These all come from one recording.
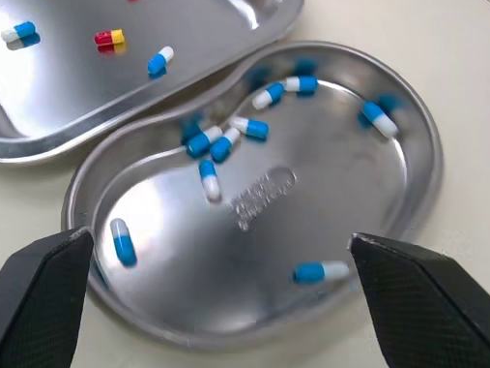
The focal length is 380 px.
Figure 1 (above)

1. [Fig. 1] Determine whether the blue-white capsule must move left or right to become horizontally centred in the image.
right
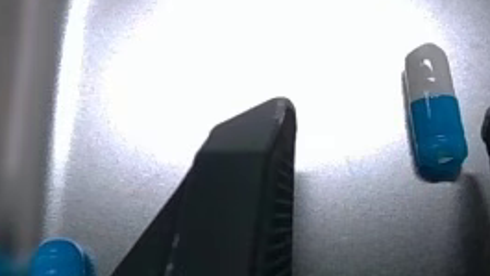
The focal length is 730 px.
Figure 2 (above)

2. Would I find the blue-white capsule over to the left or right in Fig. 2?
right
